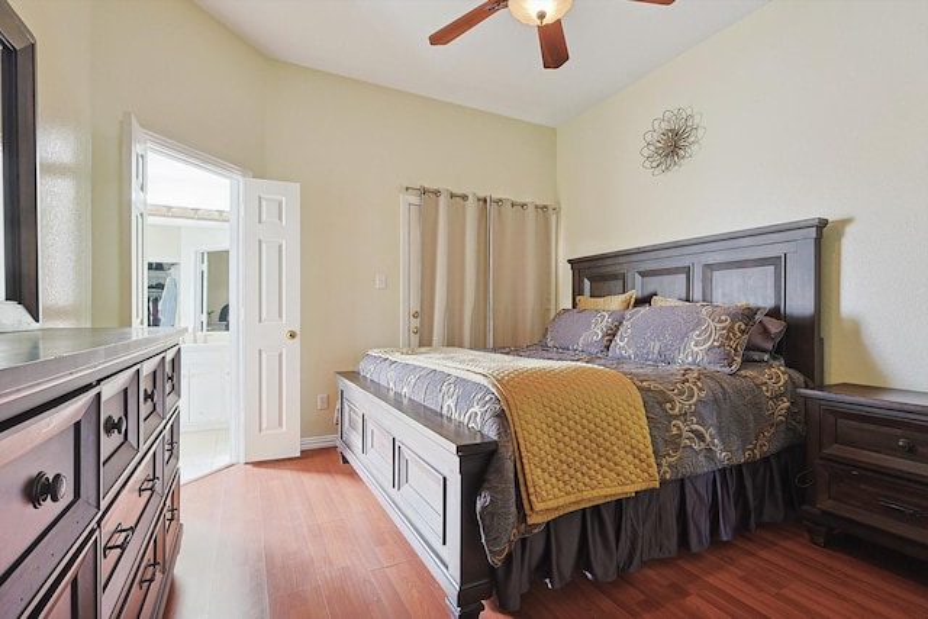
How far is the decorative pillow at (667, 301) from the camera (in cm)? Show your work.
Endpoints: (650, 303), (688, 303)
True span ≈ 25.9 cm
Apparent span = 688 - 650 = 38 px
Focal length ≈ 460 px
Distance = focal length × true span / apparent span = 460 × 25.9 / 38 = 313.5 cm
